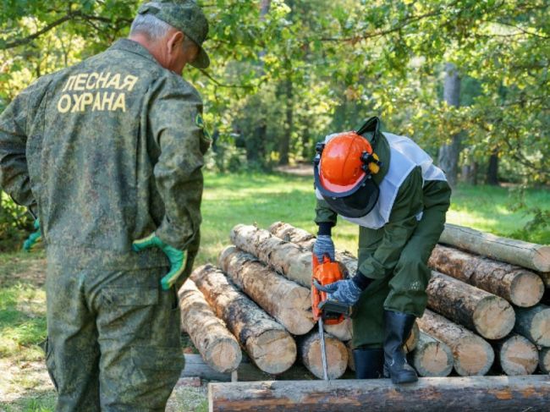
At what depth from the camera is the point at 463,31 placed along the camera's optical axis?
30.0ft

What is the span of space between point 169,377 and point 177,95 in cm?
136

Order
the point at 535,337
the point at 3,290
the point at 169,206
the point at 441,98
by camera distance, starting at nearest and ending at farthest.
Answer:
1. the point at 169,206
2. the point at 535,337
3. the point at 3,290
4. the point at 441,98

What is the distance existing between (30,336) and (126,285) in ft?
13.2

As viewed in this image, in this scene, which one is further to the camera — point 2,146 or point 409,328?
point 409,328

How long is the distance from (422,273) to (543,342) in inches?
70.3

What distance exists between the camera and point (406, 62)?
9727 millimetres

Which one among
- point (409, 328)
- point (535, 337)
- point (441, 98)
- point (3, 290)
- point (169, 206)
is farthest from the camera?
point (441, 98)

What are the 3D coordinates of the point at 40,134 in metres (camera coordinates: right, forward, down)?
(-1.17, 3.57, -0.36)

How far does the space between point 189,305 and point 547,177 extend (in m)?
6.31

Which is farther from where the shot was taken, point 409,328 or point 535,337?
point 535,337

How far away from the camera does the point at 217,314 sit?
675 centimetres

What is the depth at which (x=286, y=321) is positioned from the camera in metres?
5.70

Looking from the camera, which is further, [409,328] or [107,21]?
[107,21]

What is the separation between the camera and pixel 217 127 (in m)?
10.8

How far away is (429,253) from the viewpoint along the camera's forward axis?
4.82m

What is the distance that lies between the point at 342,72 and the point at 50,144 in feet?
21.8

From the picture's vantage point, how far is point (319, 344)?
5.59 metres

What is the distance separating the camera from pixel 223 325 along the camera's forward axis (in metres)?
6.17

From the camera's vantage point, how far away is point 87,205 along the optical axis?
338 centimetres

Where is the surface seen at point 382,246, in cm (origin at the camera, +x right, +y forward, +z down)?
(70, 466, 27)

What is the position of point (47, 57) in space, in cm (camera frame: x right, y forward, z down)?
(-381, 1195, -249)

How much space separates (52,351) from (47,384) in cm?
247
